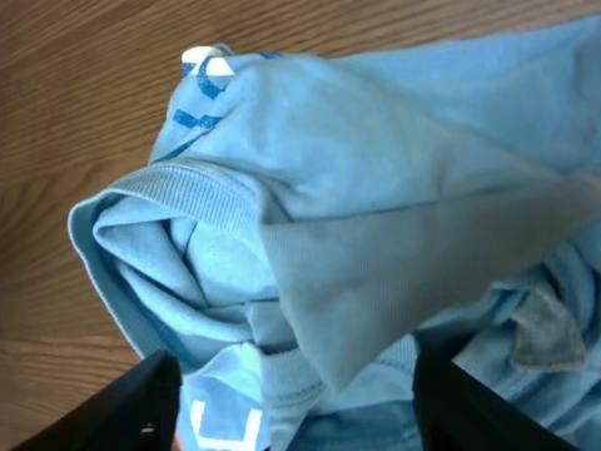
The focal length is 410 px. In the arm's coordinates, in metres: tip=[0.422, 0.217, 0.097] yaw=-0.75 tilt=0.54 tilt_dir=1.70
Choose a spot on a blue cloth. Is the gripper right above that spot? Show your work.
Blue cloth: pixel (401, 201)
Spot straight below the gripper: (339, 329)
Error right in the picture ~ 0.012 m
Error up in the picture ~ 0.038 m
Picture right, in the arm's axes = (cos(yaw), sin(yaw)) = (cos(-0.75), sin(-0.75)) = (0.732, -0.682)
Picture up, in the arm's axes = (-sin(yaw), cos(yaw)) = (0.682, 0.732)
Move = error right * picture right + error up * picture up = 0.012 * (0.732, -0.682) + 0.038 * (0.682, 0.732) = (0.035, 0.020) m
New position = tip + move = (0.422, 0.217) + (0.035, 0.020) = (0.457, 0.237) m
Length of the move = sqrt(0.035**2 + 0.020**2) = 0.040 m
Lined up (within 0.02 m)? 0.040 >= 0.02, so no
